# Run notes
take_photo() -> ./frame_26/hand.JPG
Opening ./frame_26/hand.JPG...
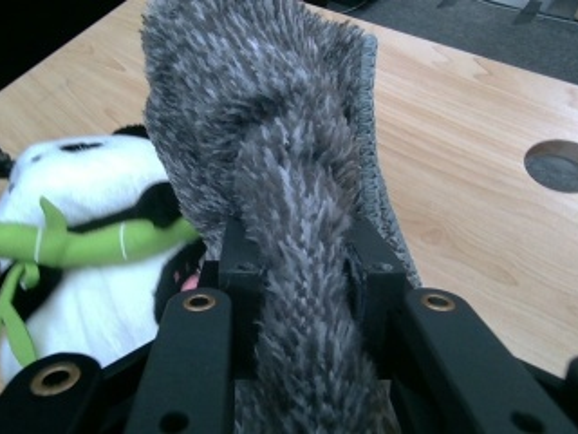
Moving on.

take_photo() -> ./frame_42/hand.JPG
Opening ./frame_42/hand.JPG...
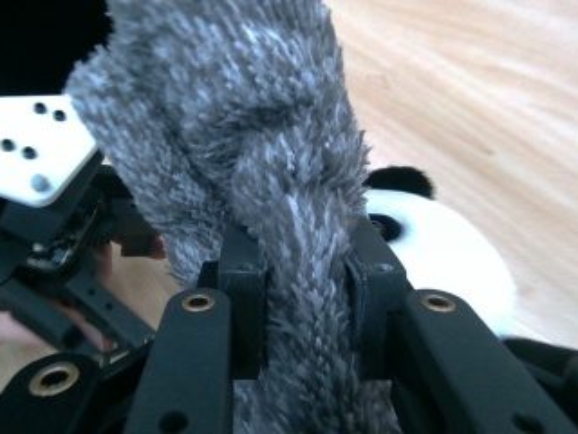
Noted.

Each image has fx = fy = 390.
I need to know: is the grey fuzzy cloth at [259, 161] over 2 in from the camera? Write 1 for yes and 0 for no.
1
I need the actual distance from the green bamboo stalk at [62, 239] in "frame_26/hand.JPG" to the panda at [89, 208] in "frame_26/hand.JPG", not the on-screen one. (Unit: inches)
1 in.
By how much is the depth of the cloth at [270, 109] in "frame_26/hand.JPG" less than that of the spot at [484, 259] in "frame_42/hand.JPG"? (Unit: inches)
3 in.
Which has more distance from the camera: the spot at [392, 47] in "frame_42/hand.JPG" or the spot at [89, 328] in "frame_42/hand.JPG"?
The spot at [392, 47] in "frame_42/hand.JPG".
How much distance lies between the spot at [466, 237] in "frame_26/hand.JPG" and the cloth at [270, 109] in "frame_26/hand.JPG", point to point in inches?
9 in.
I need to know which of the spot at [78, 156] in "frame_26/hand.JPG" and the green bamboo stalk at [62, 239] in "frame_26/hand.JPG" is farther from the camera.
The spot at [78, 156] in "frame_26/hand.JPG".
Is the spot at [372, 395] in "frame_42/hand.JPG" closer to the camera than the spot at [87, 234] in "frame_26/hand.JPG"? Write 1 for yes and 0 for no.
1
